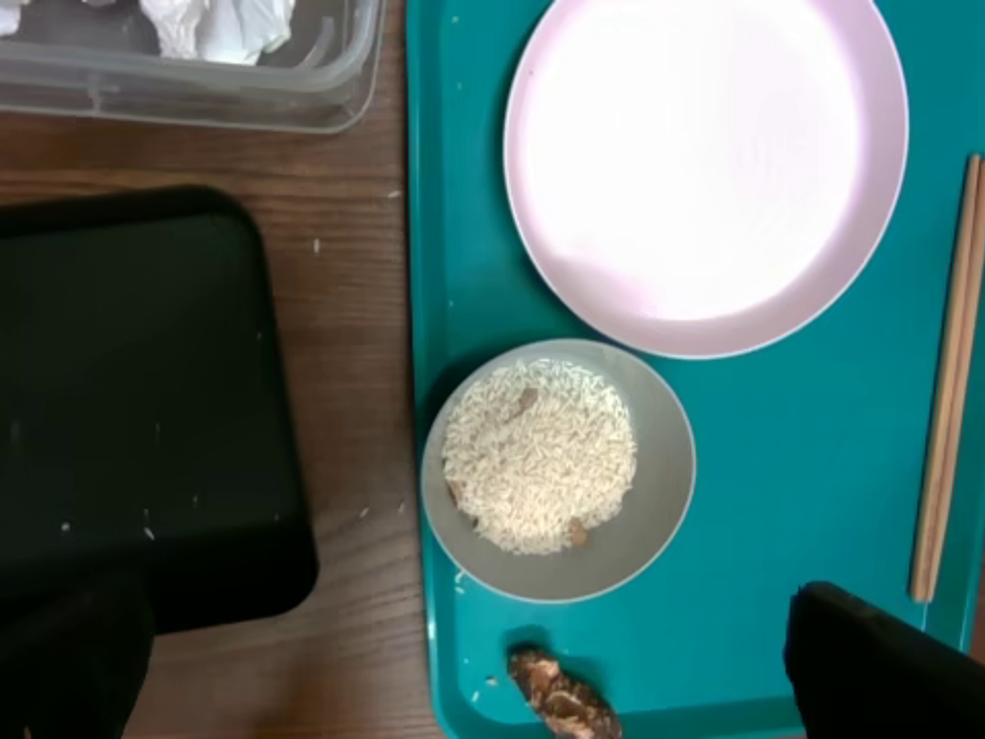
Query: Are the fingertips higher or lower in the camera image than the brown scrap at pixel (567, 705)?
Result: higher
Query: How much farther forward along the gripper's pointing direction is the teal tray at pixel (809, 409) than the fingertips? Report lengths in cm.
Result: 23 cm
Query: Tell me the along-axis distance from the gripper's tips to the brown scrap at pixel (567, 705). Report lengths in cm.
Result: 16 cm
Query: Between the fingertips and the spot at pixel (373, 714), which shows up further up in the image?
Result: the fingertips
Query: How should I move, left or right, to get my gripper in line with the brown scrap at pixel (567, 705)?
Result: right
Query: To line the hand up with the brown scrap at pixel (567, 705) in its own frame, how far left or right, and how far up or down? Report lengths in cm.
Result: right: 5 cm / down: 23 cm
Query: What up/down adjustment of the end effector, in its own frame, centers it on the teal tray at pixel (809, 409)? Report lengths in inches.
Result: down: 4 in
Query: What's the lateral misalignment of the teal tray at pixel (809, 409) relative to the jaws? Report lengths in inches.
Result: right: 7 in
